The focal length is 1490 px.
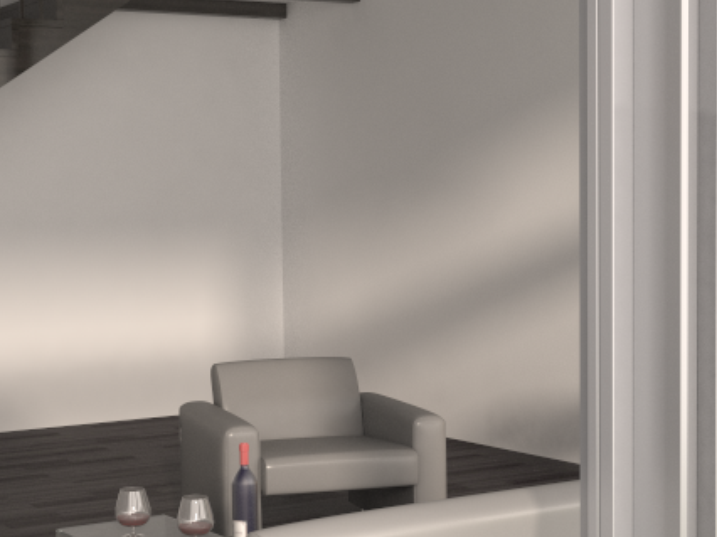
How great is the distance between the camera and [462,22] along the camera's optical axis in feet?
28.6

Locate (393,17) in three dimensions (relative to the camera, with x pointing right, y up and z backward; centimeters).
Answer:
(21, 154, -928)

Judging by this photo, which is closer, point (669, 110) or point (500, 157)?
point (669, 110)

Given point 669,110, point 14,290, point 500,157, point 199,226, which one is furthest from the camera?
point 199,226

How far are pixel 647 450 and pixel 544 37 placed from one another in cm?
535

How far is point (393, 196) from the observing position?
9.34 m

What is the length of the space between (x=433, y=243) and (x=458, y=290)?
1.19 ft

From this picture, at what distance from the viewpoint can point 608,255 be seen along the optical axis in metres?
3.07

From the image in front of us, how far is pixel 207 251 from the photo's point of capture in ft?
33.1

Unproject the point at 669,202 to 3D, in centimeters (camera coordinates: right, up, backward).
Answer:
(61, 13, -301)

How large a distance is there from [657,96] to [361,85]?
21.8ft

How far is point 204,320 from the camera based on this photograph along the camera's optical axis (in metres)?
10.1

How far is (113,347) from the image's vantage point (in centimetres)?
971

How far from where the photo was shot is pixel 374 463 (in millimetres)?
5949

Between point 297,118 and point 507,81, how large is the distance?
219 cm

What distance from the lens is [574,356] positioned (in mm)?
8039

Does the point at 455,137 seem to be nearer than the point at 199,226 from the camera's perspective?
Yes

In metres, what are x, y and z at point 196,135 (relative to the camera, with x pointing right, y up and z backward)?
(-1.10, 0.90, -10.03)

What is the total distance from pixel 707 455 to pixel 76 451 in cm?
594

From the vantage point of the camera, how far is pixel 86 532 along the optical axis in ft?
15.6

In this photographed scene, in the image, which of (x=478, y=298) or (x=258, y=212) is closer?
(x=478, y=298)

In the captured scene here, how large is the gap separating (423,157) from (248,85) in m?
1.75

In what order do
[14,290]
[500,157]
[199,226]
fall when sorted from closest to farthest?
[500,157] → [14,290] → [199,226]
